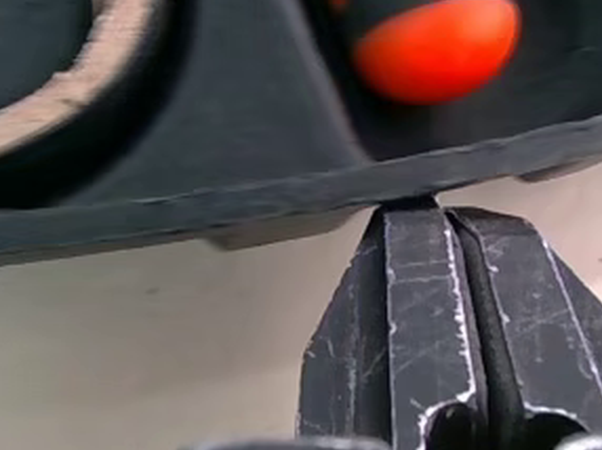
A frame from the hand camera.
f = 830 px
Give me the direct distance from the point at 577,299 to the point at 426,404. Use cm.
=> 1.9 cm or so.
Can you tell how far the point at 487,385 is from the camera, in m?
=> Around 0.068 m.
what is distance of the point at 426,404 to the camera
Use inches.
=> About 2.5 in.
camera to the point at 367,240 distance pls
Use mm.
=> 89 mm.
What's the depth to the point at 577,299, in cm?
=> I'd estimate 7.3 cm.
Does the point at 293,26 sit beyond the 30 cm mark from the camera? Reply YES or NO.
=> NO
